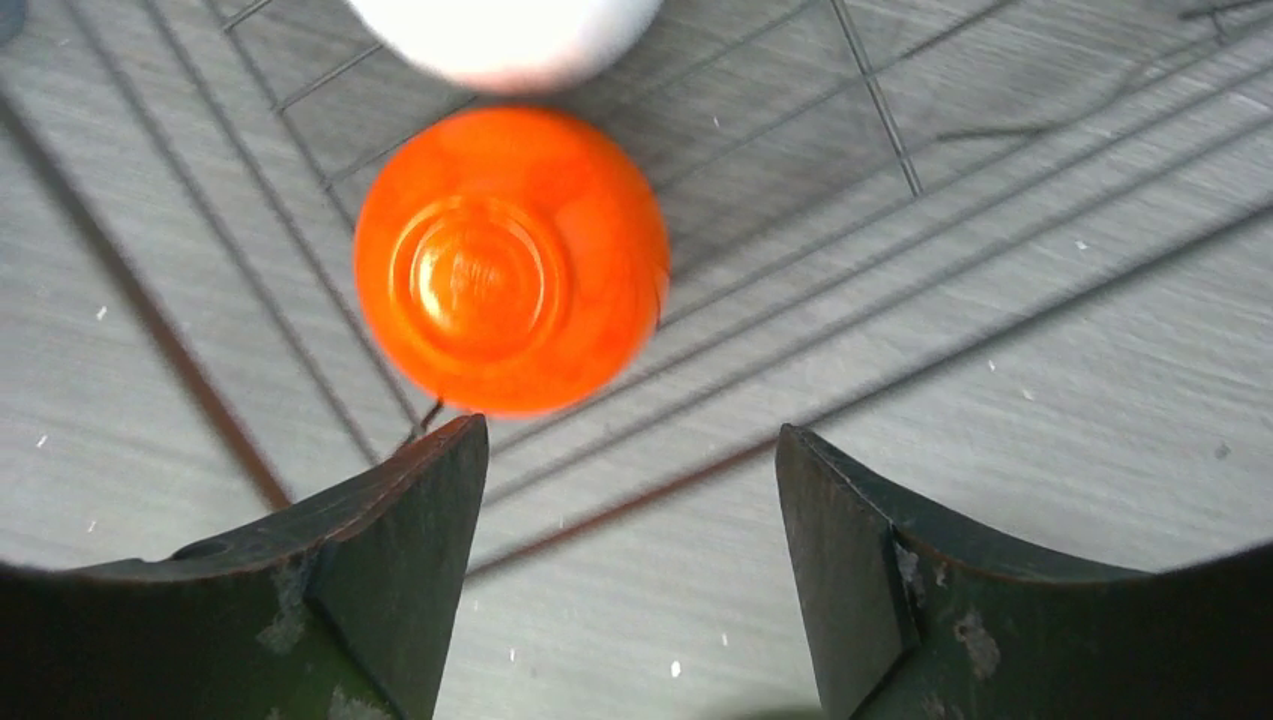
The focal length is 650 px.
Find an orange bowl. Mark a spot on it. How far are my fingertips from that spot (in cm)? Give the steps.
Where the fingertips would meet: pixel (626, 435), depth ~ 14.9 cm
Orange bowl: pixel (509, 263), depth ~ 18.0 cm
Ahead = object depth - fingertip depth = 18.0 - 14.9 = 3.1 cm
Right of the fingertips ~ -3.3 cm
Down from the fingertips ~ -4.4 cm
Total distance = sqrt(ahead**2 + right**2 + down**2) = sqrt(3.1**2 + (-3.3)**2 + (-4.4)**2) = 6.3 cm
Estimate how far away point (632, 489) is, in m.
0.293
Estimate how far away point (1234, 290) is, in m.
0.262
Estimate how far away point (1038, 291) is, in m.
0.264
